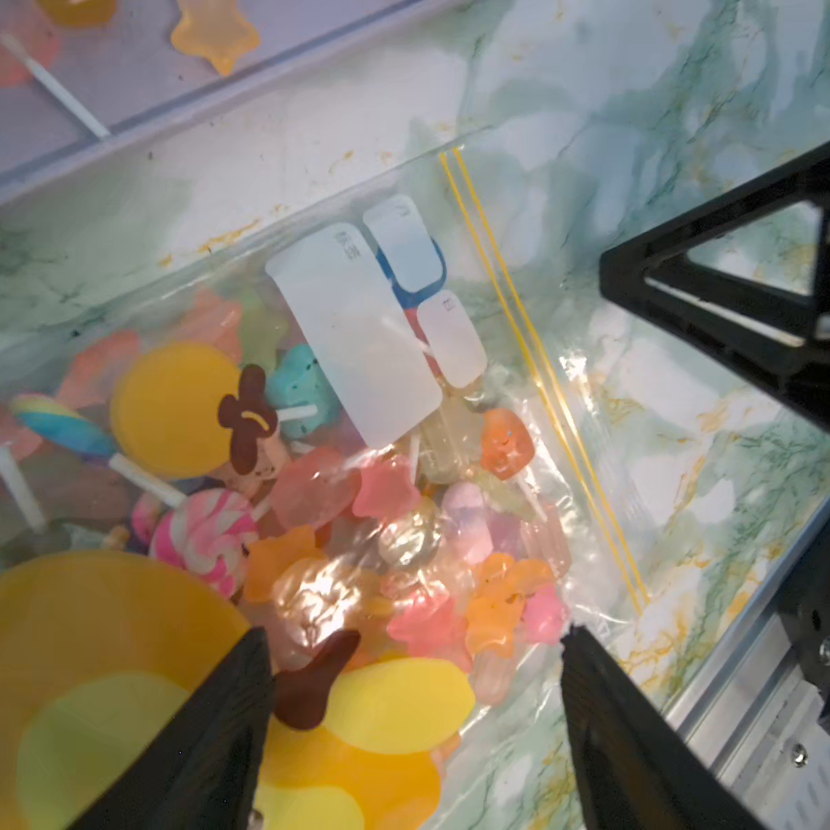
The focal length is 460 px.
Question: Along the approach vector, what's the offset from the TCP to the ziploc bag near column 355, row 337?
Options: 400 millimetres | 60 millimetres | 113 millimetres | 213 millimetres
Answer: 60 millimetres

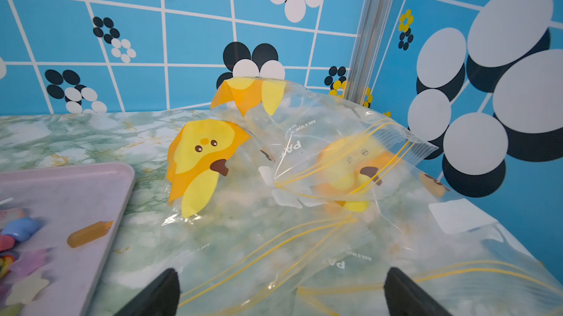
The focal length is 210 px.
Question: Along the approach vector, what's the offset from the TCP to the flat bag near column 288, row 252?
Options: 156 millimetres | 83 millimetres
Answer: 83 millimetres

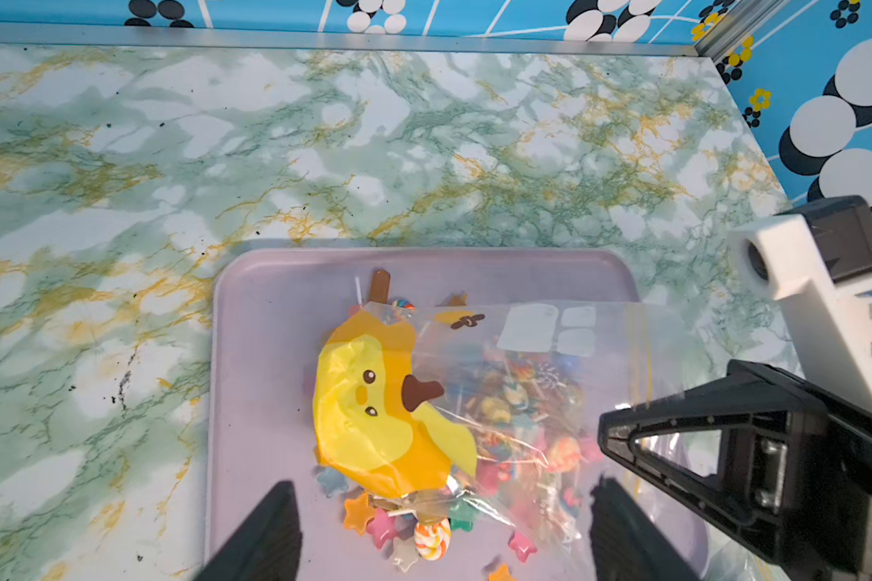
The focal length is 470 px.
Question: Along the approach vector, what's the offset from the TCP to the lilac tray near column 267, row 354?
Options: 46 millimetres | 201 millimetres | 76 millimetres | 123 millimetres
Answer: 201 millimetres

